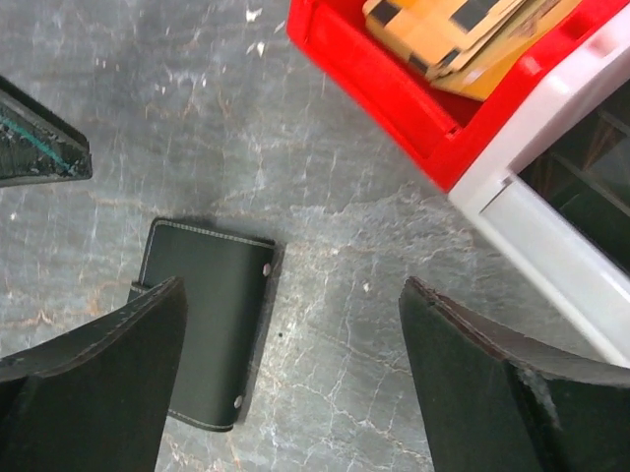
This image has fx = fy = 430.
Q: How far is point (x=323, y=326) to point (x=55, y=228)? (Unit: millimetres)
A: 206 millimetres.
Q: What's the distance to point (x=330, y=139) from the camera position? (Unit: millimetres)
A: 239 millimetres.
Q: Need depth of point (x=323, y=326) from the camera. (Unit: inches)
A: 8.9 inches.
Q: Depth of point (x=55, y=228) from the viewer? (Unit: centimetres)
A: 29.2 centimetres.
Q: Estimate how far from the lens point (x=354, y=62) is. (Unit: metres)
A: 0.198 metres.
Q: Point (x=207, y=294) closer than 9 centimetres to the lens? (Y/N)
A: N.
